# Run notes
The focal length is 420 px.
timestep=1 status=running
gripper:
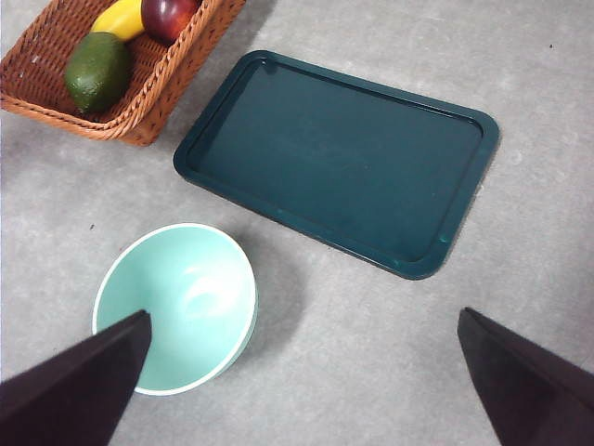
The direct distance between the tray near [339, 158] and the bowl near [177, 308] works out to 19 cm.
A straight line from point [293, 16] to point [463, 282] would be 33 cm long.
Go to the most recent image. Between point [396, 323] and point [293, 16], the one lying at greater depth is point [293, 16].
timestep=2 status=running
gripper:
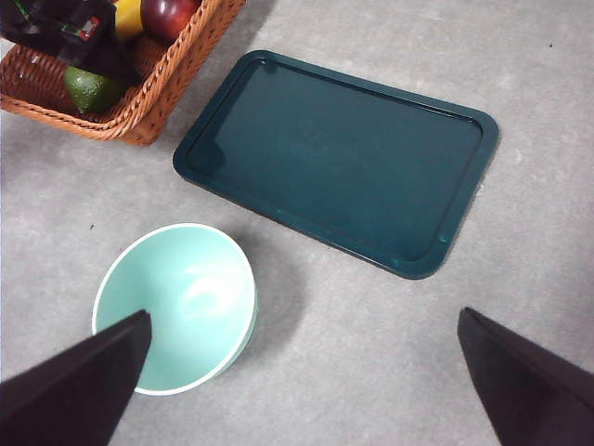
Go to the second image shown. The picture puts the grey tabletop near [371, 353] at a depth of 31 cm.
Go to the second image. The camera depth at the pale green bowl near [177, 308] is 34 cm.
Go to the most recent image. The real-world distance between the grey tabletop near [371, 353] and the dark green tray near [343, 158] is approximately 17 cm.
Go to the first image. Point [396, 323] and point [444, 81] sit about 23 cm from each other.
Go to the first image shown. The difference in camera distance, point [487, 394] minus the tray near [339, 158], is -27 cm.
